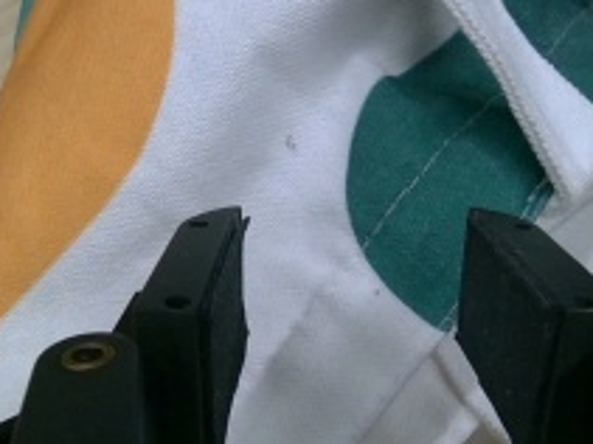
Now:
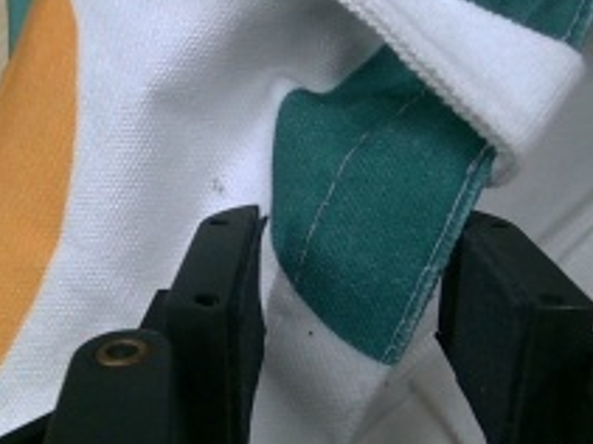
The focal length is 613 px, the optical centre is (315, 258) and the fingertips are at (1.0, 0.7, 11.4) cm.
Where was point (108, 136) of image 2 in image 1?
[206, 74]
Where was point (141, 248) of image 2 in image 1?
[216, 181]
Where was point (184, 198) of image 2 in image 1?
[260, 145]
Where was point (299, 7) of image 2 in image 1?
out of view
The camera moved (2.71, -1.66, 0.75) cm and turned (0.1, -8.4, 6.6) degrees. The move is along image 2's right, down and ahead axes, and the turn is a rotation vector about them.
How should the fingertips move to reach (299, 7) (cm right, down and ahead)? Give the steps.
Match in image 1: out of view, so can't triangulate
Depth ≈ 12.0 cm
Right of the camera = (x - centre x) · depth / focal length = (299 - 315) · 12.0 / 613 = -0.3 cm
Down from the camera = (y - centre y) · depth / focal length = (7 - 258) · 12.0 / 613 = -4.9 cm
From the fingertips = (right, down, depth) - fingertips = (-0.3, -4.9, 12.0) - (1.0, 0.7, 11.4) = (-1.3, -5.6, 0.6) cm
Between the fingers? no
